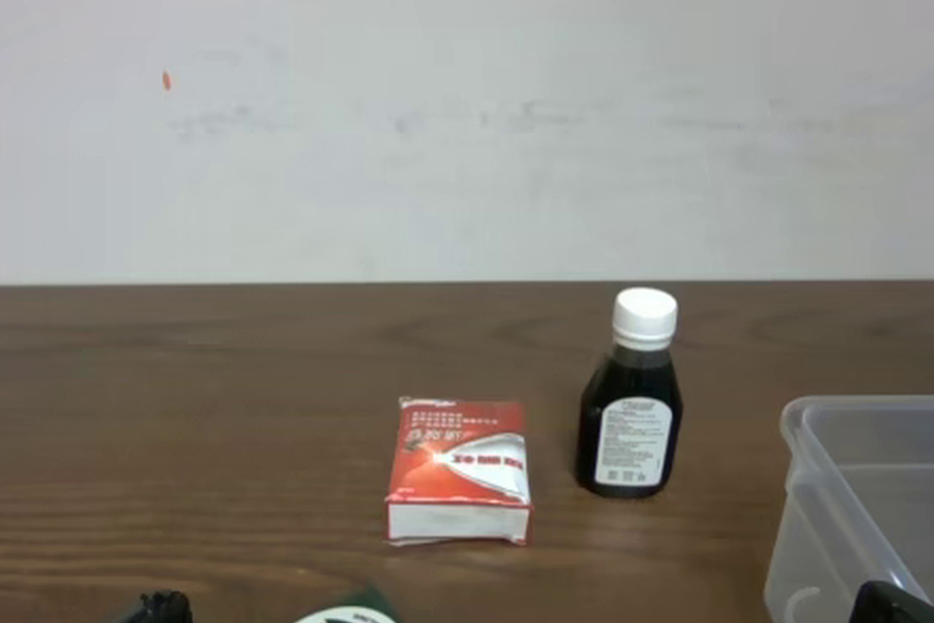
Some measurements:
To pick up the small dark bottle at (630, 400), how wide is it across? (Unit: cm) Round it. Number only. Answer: 5
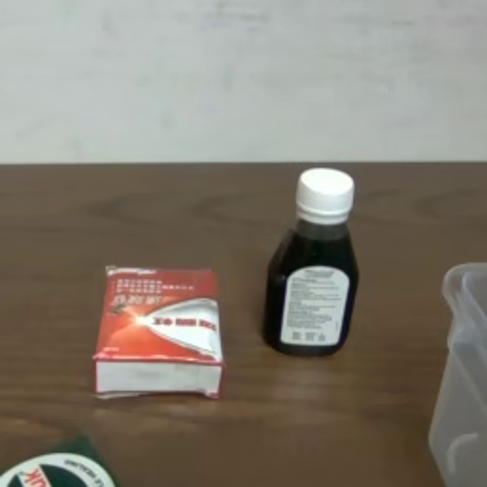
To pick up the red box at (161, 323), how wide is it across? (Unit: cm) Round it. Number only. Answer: 7
